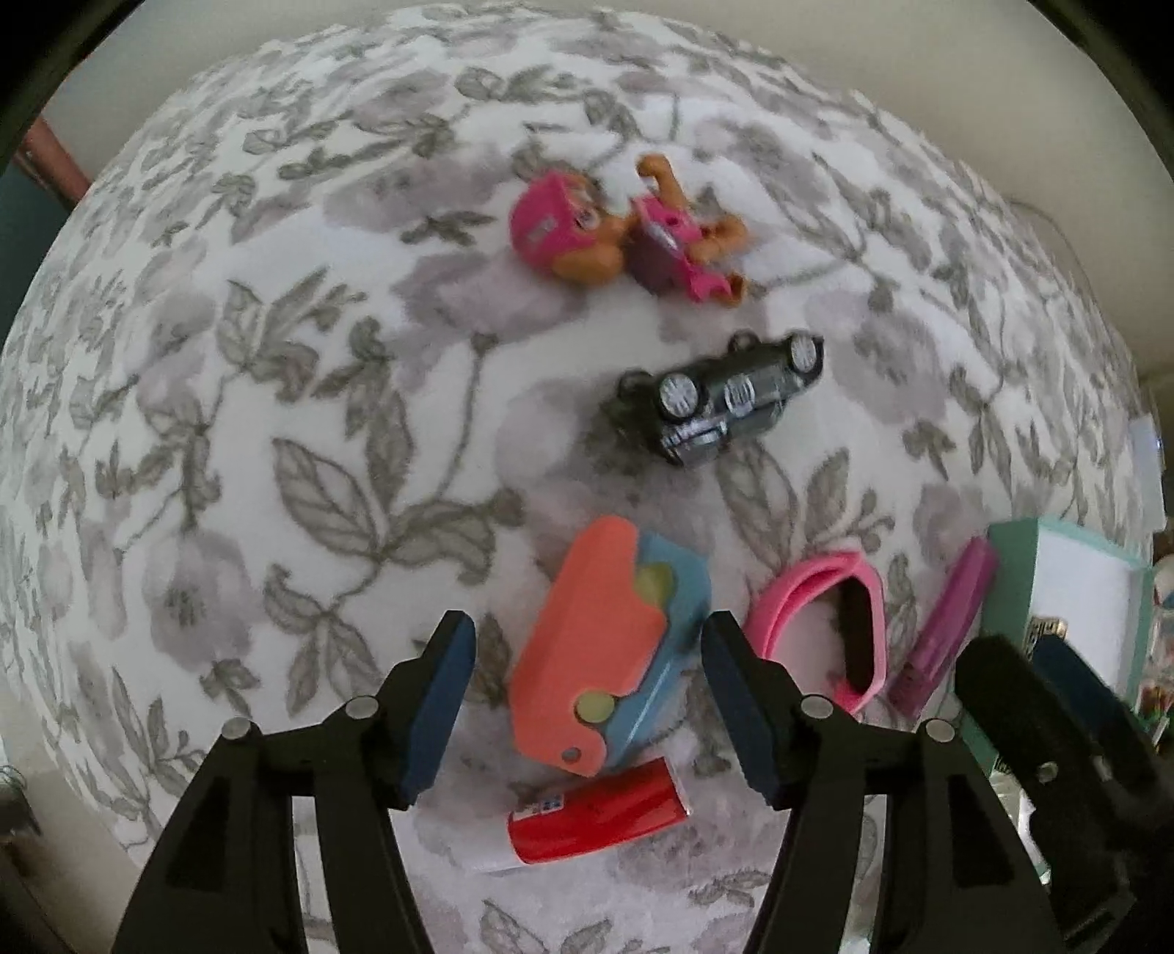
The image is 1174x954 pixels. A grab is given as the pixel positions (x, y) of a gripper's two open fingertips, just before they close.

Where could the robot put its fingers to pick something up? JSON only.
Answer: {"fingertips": [[603, 180], [742, 328]]}

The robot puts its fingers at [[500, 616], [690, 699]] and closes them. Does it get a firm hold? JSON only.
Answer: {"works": true}

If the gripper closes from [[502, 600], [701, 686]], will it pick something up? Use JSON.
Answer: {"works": true}

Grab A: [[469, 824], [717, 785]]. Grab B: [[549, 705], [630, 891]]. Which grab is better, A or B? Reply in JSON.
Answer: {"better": "A", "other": "blocked"}

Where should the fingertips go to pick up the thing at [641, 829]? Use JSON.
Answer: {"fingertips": [[492, 841], [700, 749]]}

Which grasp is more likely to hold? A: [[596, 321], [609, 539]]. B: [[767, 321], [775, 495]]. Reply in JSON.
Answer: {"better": "B", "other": "slips"}

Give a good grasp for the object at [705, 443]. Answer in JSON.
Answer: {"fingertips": [[700, 335], [732, 498]]}

